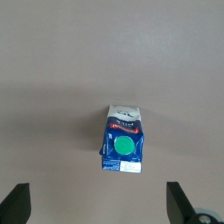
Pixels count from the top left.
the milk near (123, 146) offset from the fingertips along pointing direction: 23 cm
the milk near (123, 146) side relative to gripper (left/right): right
